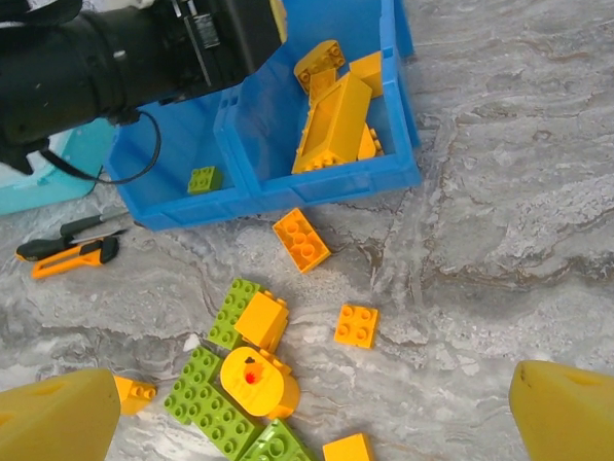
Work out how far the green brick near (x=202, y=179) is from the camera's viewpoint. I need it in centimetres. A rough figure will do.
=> Around 47 cm.
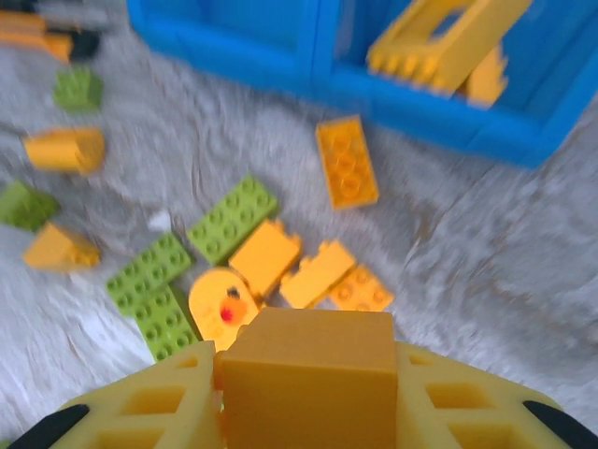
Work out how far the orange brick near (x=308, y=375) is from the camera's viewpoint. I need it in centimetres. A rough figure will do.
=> Around 7 cm.
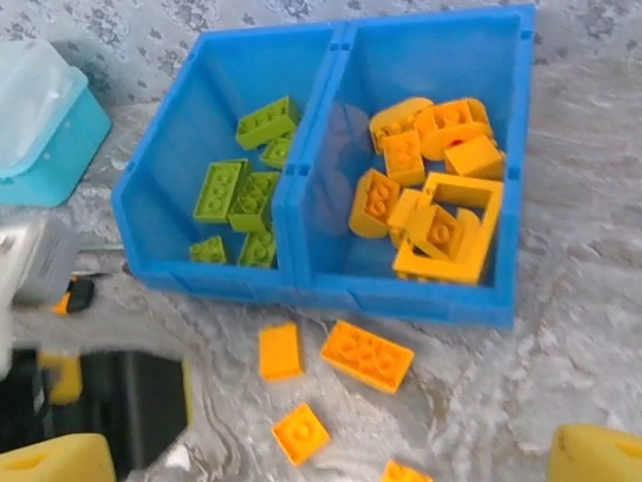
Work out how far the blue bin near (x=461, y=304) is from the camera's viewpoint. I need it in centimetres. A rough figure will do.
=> Around 36 cm.
